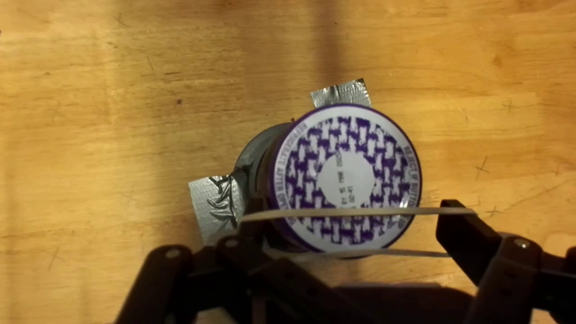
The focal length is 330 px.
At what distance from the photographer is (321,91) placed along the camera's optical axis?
0.914ft

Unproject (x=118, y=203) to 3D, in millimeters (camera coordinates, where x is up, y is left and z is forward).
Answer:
(-30, 129, 249)

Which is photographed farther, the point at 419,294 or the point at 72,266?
the point at 72,266

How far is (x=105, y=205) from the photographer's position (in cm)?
24.7

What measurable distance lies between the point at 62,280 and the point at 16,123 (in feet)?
0.394

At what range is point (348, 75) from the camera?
0.929ft

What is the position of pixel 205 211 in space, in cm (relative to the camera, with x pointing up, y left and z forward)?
(-3.7, 6.5, 25.6)

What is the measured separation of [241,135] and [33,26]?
178 mm

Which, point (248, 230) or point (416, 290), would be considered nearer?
point (416, 290)

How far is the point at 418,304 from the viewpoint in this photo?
8.9cm

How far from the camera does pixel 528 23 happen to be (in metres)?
0.313

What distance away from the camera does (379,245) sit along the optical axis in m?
0.136

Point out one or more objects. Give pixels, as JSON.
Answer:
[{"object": "thin pale rubber band", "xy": [342, 213]}]

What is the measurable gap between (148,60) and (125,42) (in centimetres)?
2.2

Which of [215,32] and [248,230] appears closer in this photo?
[248,230]

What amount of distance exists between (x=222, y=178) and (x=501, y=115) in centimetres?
25.4

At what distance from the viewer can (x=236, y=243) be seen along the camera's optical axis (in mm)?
110

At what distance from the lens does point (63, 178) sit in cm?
24.5
